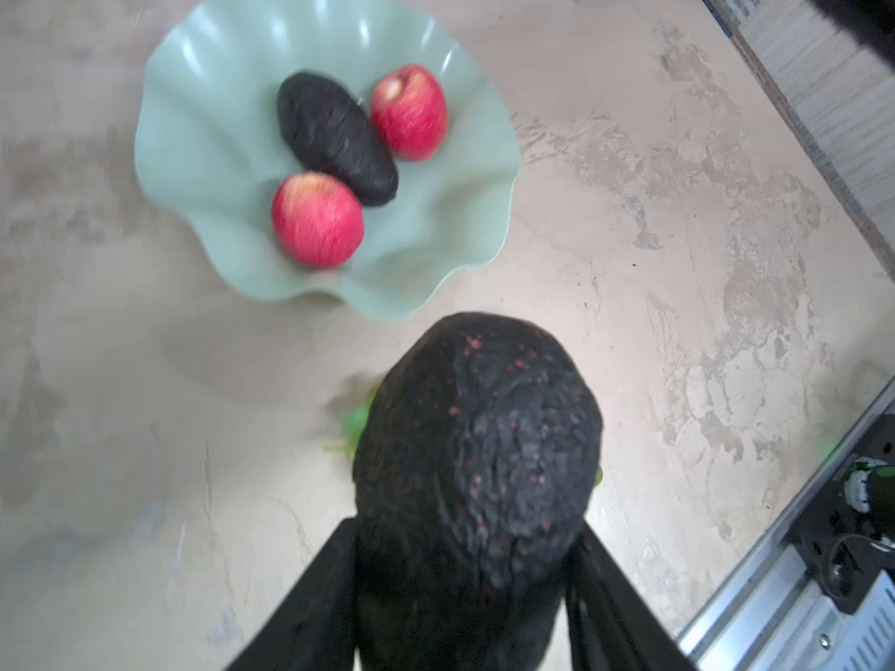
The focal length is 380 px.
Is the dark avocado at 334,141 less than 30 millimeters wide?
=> no
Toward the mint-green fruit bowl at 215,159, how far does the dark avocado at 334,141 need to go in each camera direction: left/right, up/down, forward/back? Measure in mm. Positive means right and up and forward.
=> [-71, -14, -8]
